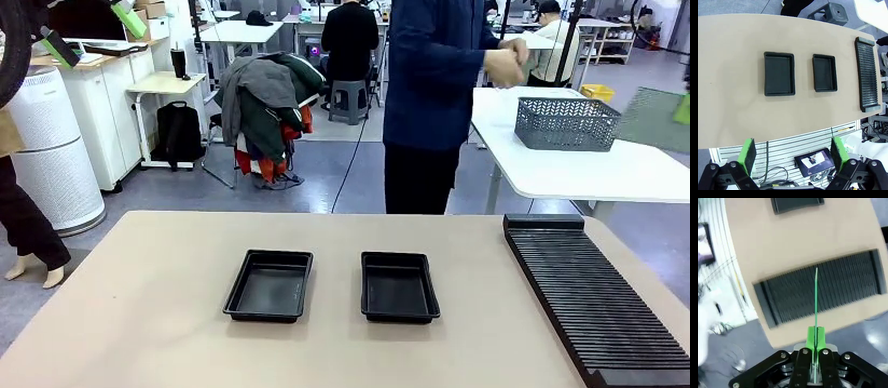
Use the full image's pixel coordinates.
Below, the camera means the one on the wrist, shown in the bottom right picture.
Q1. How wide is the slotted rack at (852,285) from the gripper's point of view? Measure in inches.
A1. Approx. 6.9 inches

